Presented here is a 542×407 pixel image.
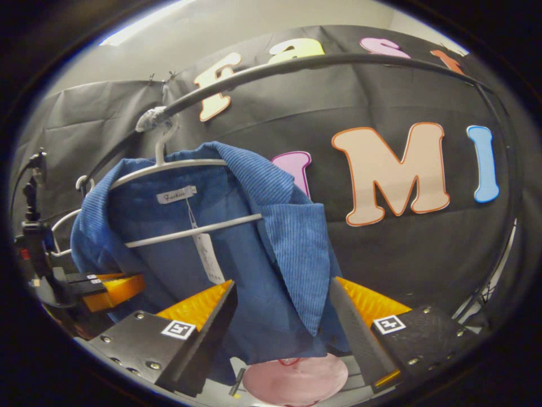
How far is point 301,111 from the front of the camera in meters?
0.474

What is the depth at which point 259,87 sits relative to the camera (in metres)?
0.502

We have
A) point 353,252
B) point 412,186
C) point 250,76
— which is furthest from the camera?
point 353,252

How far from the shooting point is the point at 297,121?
0.486 meters

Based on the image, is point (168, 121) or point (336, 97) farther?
point (336, 97)

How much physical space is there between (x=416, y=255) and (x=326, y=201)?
0.379 metres

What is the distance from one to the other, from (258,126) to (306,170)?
8.91 inches

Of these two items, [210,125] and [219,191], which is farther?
[210,125]

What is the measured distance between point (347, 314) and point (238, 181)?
0.189m

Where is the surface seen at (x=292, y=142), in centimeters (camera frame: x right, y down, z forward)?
(6.1, -20.6, 50.9)

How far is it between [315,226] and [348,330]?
125mm

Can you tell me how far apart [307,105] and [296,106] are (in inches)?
1.32

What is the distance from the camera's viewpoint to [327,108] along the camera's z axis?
439 millimetres

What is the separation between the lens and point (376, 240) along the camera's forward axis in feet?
1.553

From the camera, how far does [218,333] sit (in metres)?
0.078

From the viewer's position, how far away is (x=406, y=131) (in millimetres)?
358

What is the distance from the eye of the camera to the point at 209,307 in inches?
3.62

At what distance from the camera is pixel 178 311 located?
7.9 cm

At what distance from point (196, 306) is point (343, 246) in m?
0.515

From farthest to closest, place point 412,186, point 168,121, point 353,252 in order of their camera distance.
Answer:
point 353,252 → point 412,186 → point 168,121

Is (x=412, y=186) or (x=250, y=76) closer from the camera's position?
(x=250, y=76)

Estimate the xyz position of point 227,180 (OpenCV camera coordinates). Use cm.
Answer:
(-5.2, -3.2, 21.3)

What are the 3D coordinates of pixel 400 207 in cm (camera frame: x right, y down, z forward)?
(37.2, 1.1, 42.4)
